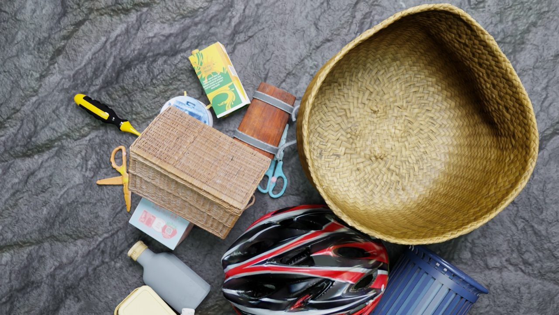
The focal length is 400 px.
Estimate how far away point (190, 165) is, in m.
0.58
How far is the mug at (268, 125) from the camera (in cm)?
68.2
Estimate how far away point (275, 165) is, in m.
0.72
